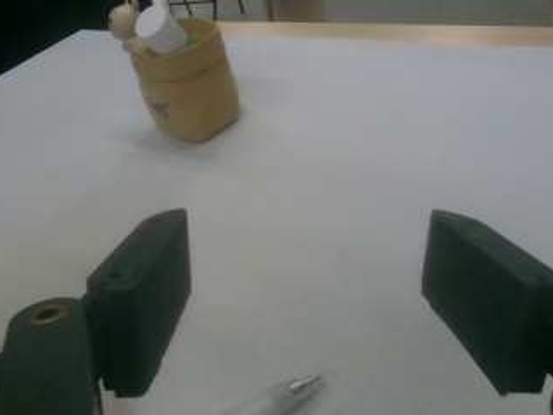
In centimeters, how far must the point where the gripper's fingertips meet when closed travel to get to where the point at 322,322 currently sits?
8.9

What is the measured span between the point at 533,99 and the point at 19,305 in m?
0.383

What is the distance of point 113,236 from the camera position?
0.252m

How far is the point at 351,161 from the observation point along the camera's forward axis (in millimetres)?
268

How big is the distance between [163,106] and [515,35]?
37.9cm

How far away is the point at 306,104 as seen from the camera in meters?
0.333

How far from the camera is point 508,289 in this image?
0.070 m

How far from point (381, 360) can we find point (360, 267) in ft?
0.168

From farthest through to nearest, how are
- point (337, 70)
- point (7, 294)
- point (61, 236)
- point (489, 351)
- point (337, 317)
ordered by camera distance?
point (337, 70) > point (61, 236) > point (7, 294) > point (337, 317) > point (489, 351)

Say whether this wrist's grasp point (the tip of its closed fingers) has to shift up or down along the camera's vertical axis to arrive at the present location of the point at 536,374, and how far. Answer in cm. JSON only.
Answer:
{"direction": "down", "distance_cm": 2.3}

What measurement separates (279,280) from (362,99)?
0.632 feet

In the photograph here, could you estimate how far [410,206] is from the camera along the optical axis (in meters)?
0.229

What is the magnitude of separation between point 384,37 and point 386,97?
181 millimetres

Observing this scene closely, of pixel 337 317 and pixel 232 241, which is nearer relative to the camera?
pixel 337 317

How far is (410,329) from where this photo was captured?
176 millimetres

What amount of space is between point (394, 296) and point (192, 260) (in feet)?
0.385

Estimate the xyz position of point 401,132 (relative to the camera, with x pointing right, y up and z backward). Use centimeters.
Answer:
(9.4, 5.7, -28.4)

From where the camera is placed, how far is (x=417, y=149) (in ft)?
0.875

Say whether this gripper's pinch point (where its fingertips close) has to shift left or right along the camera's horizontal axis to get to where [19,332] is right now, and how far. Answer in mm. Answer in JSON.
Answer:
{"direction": "left", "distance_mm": 49}

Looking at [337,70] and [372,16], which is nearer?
[337,70]

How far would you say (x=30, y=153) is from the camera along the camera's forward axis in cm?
34.7

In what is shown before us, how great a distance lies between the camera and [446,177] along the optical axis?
9.56 inches

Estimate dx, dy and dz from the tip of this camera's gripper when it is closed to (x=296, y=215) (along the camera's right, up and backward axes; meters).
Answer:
(0.005, 0.004, -0.127)

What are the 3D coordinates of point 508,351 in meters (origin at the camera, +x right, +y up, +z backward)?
(0.044, -0.027, -0.071)

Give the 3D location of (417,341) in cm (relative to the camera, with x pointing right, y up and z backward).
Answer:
(6.5, -6.1, -17.2)

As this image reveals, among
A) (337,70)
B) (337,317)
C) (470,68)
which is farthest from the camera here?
(337,70)

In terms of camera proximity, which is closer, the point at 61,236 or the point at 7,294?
the point at 7,294
